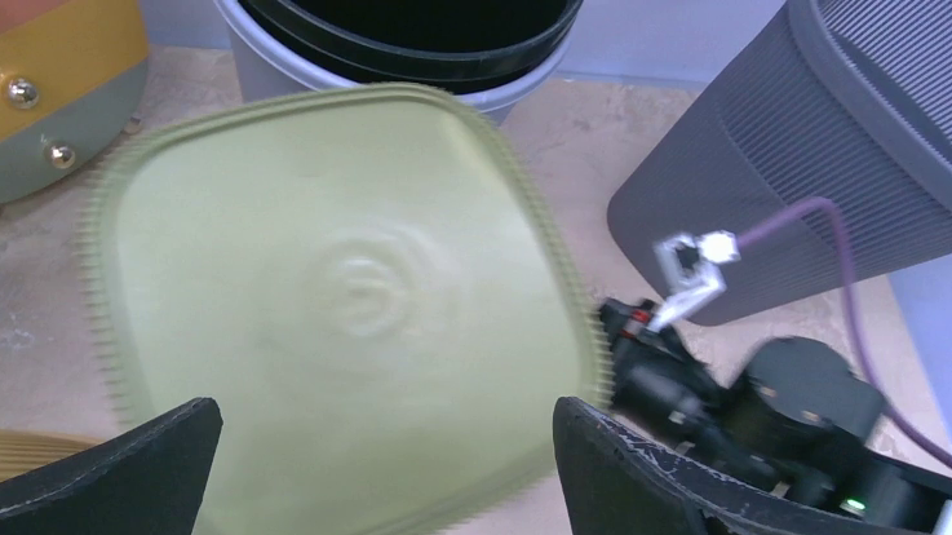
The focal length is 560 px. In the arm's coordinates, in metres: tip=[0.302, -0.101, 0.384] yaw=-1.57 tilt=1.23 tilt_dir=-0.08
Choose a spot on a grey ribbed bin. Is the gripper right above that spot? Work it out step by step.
Grey ribbed bin: pixel (820, 119)
Spot straight below the gripper: (312, 495)
Gap right in the image ≈ 0.325 m
Gap up in the image ≈ 0.242 m
Image right, in the arm's axes = (cos(yaw), sin(yaw)) = (cos(-1.57), sin(-1.57)) = (0.001, -1.000)
Image up, in the arm's axes = (-sin(yaw), cos(yaw)) = (1.000, 0.001)
Move = gap right * image right + gap up * image up = 0.325 * (0.001, -1.000) + 0.242 * (1.000, 0.001) = (0.242, -0.325) m
Goal = tip + move = (0.302, -0.101) + (0.242, -0.325) = (0.544, -0.426) m
Length of the move = sqrt(0.242^2 + (-0.325)^2) = 0.405 m
Lined up (within 0.02 m)? 0.405 >= 0.02, so no
